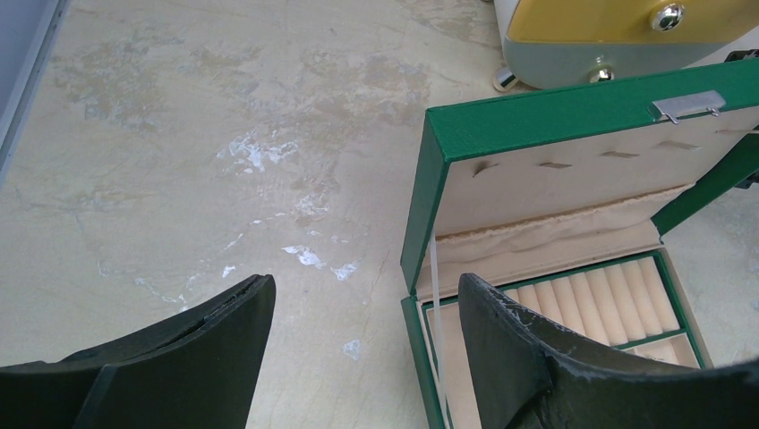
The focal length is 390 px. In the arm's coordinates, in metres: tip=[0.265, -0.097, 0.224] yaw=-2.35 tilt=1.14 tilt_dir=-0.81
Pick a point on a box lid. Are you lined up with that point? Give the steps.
Box lid: pixel (501, 178)
Spot straight below the gripper: (357, 317)
Gap right in the image ≈ 0.075 m
Gap up in the image ≈ 0.065 m
Image right, in the arm's axes = (cos(yaw), sin(yaw)) = (cos(-2.35), sin(-2.35)) = (-0.703, -0.711)
Image up, in the arm's axes = (-sin(yaw), cos(yaw)) = (0.711, -0.703)
Move = gap right × image right + gap up × image up = 0.075 × (-0.703, -0.711) + 0.065 × (0.711, -0.703) = (-0.007, -0.099) m
New position = tip + move = (0.265, -0.097) + (-0.007, -0.099) = (0.258, -0.196) m
Length of the move = √((-0.007)² + (-0.099)²) = 0.099 m
Lined up (within 0.02 m)? 0.099 ≥ 0.02, so no
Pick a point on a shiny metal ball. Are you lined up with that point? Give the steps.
Shiny metal ball: pixel (668, 17)
Spot straight below the gripper: (357, 317)
Gap right in the image ≈ 0.228 m
Gap up in the image ≈ 0.216 m
Image right, in the arm's axes = (cos(yaw), sin(yaw)) = (cos(-2.35), sin(-2.35)) = (-0.703, -0.711)
Image up, in the arm's axes = (-sin(yaw), cos(yaw)) = (0.711, -0.703)
Move = gap right × image right + gap up × image up = 0.228 × (-0.703, -0.711) + 0.216 × (0.711, -0.703) = (-0.007, -0.314) m
New position = tip + move = (0.265, -0.097) + (-0.007, -0.314) = (0.258, -0.411) m
Length of the move = √((-0.007)² + (-0.314)²) = 0.314 m
Lined up (within 0.02 m)? 0.314 ≥ 0.02, so no
